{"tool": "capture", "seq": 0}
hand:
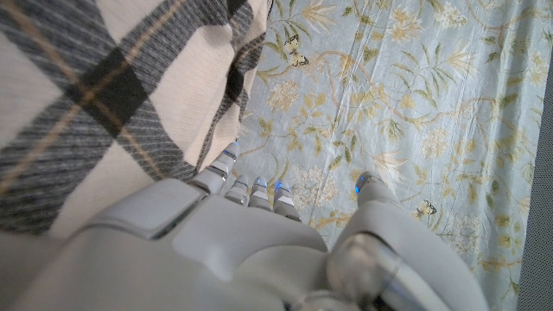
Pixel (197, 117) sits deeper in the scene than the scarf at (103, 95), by 114 millimeters.
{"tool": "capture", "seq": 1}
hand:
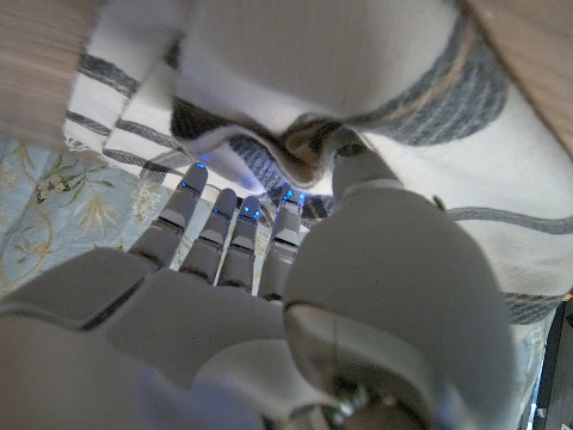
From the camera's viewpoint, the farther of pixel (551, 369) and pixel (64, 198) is pixel (551, 369).
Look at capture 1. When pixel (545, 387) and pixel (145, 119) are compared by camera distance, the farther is pixel (545, 387).
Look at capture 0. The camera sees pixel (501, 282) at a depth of 506 millimeters.
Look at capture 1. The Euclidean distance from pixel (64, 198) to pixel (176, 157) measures 506 millimeters.
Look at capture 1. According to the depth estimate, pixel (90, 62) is 150 millimeters from the camera.
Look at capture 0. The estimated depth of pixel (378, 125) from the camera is 523 millimeters.
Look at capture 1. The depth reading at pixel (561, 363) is 1619 millimeters.
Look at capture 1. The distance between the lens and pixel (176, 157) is 330 millimeters.
